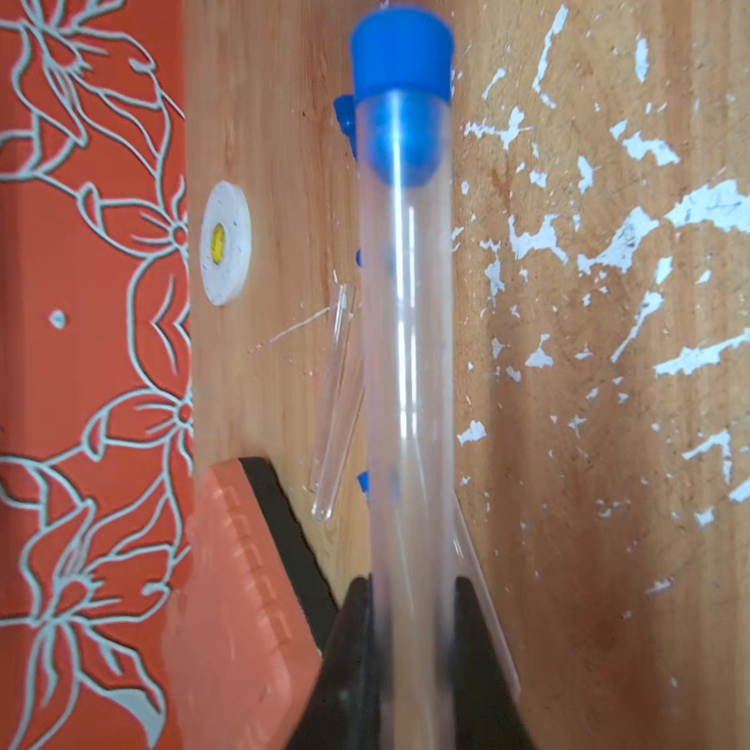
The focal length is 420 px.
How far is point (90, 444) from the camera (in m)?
0.52
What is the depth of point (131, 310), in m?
0.55
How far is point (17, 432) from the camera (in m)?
0.47
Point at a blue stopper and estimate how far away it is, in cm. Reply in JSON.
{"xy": [400, 37], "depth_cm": 6.8}
